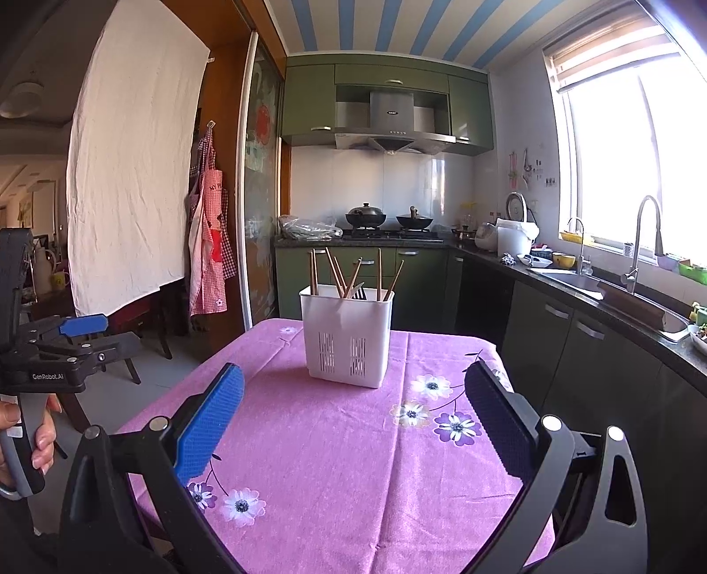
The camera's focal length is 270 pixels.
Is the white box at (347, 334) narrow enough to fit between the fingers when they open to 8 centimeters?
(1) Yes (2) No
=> 2
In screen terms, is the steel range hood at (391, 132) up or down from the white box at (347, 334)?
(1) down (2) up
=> 2
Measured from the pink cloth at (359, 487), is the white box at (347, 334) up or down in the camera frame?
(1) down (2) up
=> 2
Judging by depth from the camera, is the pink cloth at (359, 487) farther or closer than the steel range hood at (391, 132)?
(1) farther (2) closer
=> 2
